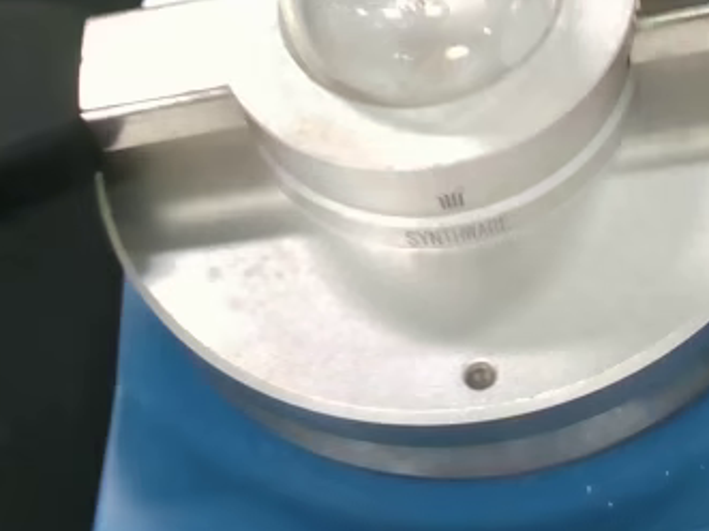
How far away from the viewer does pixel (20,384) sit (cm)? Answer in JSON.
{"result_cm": 35}

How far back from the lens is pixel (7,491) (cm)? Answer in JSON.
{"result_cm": 34}

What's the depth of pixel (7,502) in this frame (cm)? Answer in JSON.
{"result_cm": 34}

